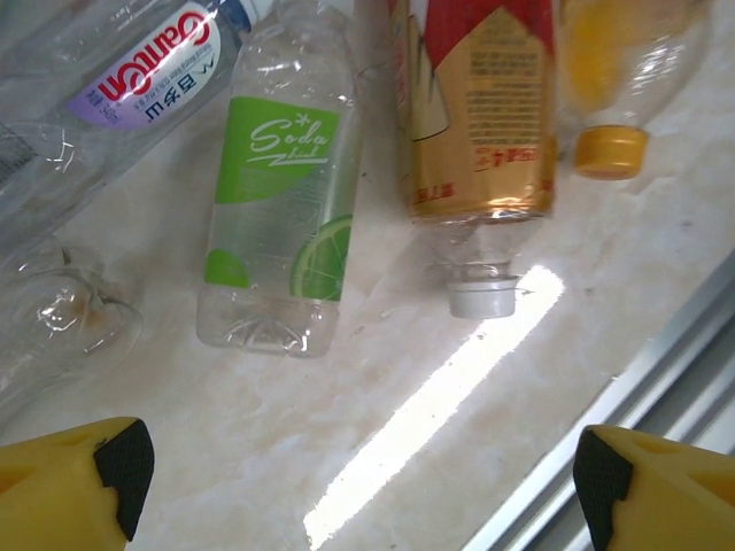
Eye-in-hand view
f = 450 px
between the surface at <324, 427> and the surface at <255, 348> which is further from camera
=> The surface at <324, 427>.
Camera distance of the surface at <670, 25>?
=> 19 centimetres.
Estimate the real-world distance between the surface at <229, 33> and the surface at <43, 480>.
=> 17 centimetres.
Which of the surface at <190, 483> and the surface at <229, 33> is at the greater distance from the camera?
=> The surface at <190, 483>.
